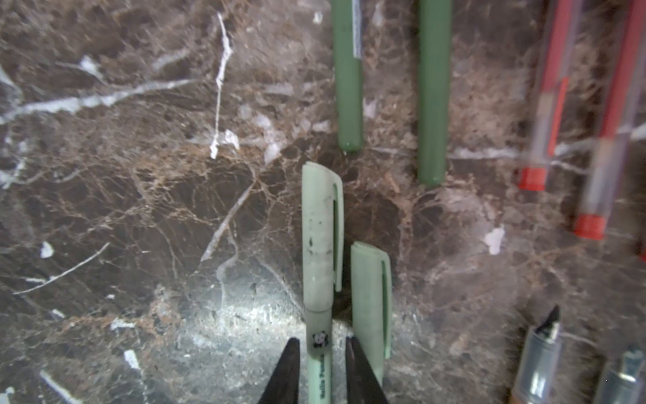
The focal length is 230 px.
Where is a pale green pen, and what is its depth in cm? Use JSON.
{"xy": [368, 260], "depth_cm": 8.8}
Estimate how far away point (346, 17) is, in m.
0.08
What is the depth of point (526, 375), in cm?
9.9
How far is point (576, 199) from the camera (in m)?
0.09
